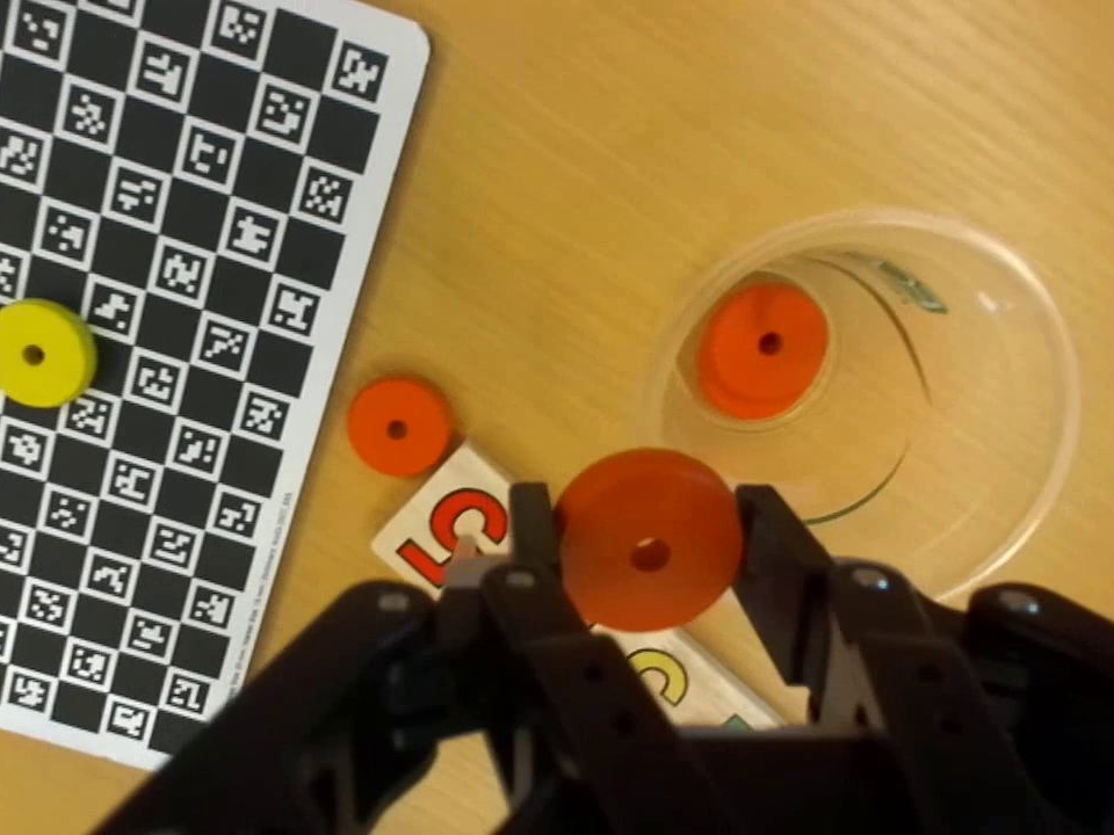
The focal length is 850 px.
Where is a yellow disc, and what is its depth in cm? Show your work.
Pixel: (15, 338)
Opposite edges: (38, 299), (38, 407)
Size in the image = 407 - 299 = 108 px
Physical size: about 3.7 cm
Depth = focal length * physical size / size in the image = 850 * 3.7 / 108 = 29.1 cm
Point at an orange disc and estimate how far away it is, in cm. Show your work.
Pixel: (650, 493)
Opposite edges: (644, 448), (660, 630)
Size in the image = sqrt((660 - 644)^2 + (630 - 448)^2) = 183 px
Physical size: about 3.5 cm
Depth = focal length * physical size / size in the image = 850 * 3.5 / 183 = 16.3 cm
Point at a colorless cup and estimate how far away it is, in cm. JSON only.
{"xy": [1054, 360], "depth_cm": 28.1}
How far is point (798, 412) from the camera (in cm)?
29.4
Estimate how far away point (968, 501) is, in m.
0.30
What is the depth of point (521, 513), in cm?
15.3
